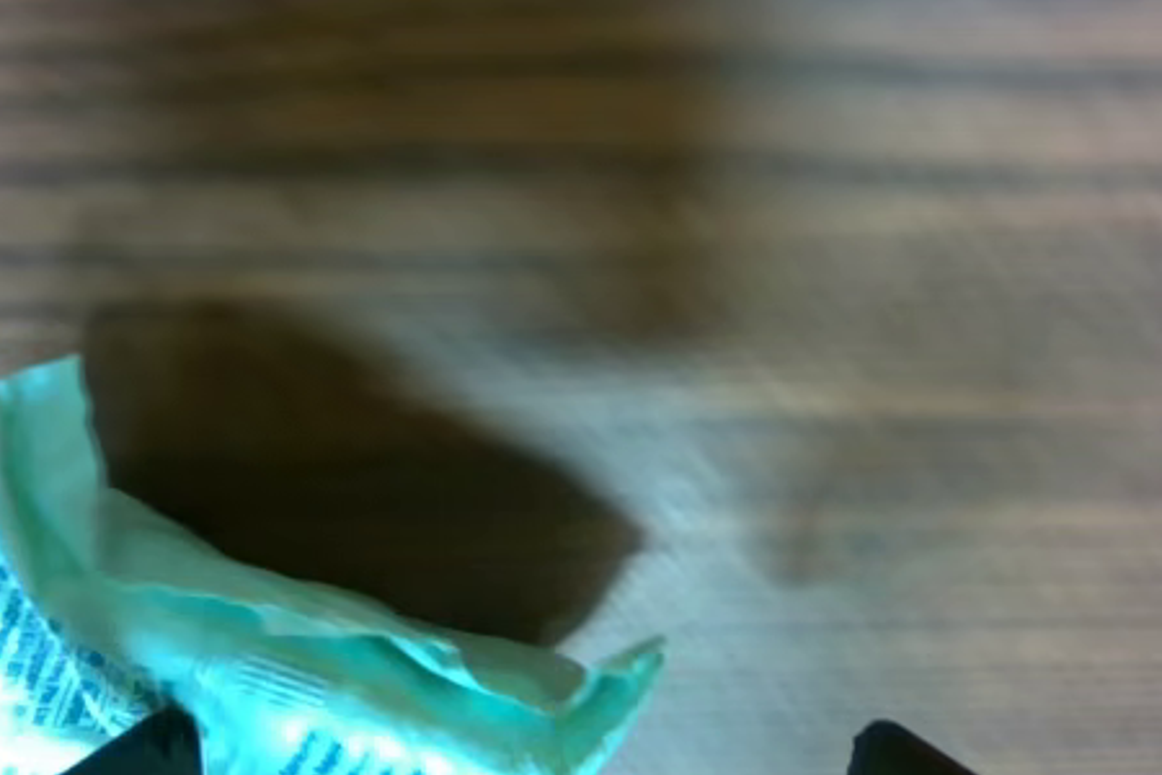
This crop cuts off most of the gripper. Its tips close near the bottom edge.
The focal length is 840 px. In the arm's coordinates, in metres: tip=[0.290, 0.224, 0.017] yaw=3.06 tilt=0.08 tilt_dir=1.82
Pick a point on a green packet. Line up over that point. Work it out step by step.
Green packet: pixel (409, 740)
Spot straight below the gripper: (545, 760)
Offset right in the image ≈ -0.014 m
Offset up in the image ≈ 0.005 m
Image right, in the arm's axes = (cos(yaw), sin(yaw)) = (cos(3.06), sin(3.06)) = (-0.997, 0.082)
Image up, in the arm's axes = (-sin(yaw), cos(yaw)) = (-0.082, -0.997)
Move = offset right · image right + offset up · image up = -0.014 · (-0.997, 0.082) + 0.005 · (-0.082, -0.997) = (0.014, -0.006) m
Goal = tip + move = (0.290, 0.224) + (0.014, -0.006) = (0.304, 0.218) m
Distance to move = √(0.014² + (-0.006)²) = 0.015 m
Lined up before the move (within 0.02 m)? 0.015 < 0.02, so yes
